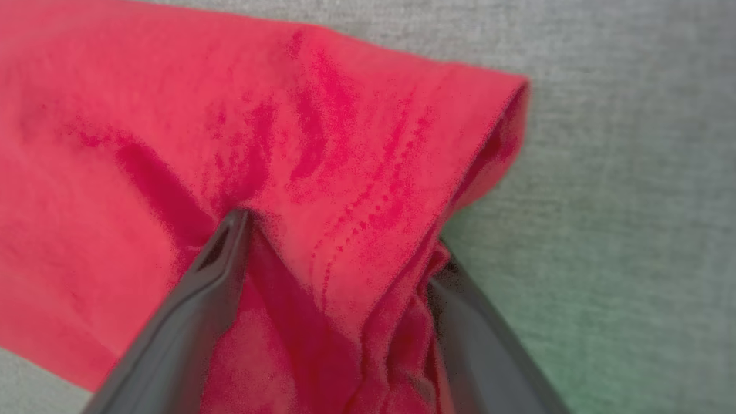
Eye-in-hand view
Which of the point at (283, 132) and the point at (96, 368) is at the front, depth-wise?
the point at (283, 132)
In terms of depth, which comes first from the camera: the point at (142, 372) or the point at (651, 300)?
the point at (142, 372)
Please report the distance between the lens and the point at (583, 202).
8.9 centimetres
If you measured straight from the point at (96, 368) to the point at (283, 132) with a ruler, what would you get?
11.8 centimetres
What distance is the point at (465, 284) from the camera at?
8.4 centimetres
the depth at the point at (337, 149)?
9.0 centimetres
